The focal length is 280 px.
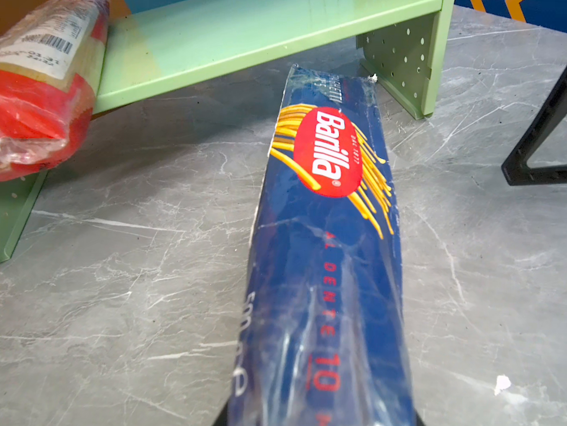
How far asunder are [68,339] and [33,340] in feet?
0.108

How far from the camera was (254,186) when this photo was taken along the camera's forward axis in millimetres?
326

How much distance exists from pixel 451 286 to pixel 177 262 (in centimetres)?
24.5

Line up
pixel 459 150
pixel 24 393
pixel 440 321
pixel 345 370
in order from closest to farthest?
pixel 345 370 → pixel 440 321 → pixel 24 393 → pixel 459 150

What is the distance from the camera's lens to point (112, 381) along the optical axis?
0.757ft

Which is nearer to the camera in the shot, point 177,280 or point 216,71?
point 216,71

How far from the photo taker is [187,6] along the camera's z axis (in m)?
0.344

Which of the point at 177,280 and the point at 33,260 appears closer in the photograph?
the point at 177,280

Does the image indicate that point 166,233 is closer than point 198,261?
No

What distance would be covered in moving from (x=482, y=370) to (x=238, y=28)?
0.327 m

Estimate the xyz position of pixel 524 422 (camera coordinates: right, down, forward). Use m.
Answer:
(0.144, 0.117, 0.151)

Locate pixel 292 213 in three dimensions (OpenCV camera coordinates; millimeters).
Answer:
(4, 0, 100)

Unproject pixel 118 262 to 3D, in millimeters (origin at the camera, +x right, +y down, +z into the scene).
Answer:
(-162, 46, 303)

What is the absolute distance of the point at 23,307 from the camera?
11.60 inches

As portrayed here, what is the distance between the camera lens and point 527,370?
16.4 centimetres

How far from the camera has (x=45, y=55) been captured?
20.7cm

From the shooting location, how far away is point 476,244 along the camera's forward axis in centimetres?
22.3

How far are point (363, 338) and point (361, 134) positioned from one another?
10.4 cm

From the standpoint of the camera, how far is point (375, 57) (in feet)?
1.348

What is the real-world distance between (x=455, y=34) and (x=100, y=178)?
57.9cm

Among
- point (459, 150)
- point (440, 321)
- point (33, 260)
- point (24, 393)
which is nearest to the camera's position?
point (440, 321)

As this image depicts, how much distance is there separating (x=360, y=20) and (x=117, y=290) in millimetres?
313

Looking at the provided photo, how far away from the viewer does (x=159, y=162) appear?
393 millimetres
